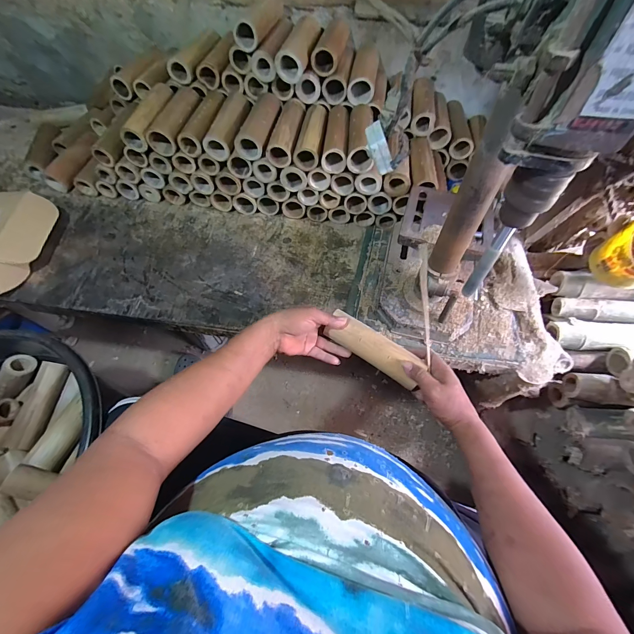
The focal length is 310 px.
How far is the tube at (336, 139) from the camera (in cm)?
67.3
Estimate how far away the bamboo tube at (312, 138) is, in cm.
67.6
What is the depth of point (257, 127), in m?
0.657
